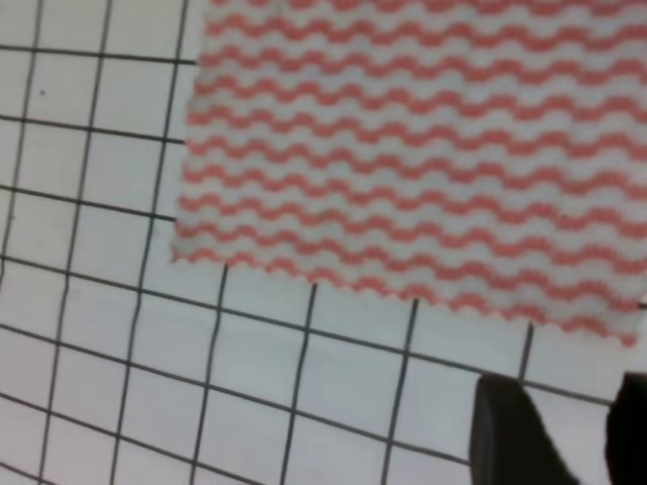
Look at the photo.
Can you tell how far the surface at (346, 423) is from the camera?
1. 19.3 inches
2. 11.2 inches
2
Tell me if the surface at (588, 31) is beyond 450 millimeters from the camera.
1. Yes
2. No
2
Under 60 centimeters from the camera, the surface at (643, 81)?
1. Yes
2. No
1
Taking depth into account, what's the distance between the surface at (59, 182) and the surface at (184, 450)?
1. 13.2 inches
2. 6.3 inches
2
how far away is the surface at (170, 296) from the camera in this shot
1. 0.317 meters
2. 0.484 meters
1
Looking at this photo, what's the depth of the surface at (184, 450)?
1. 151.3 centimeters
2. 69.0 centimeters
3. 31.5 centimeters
3
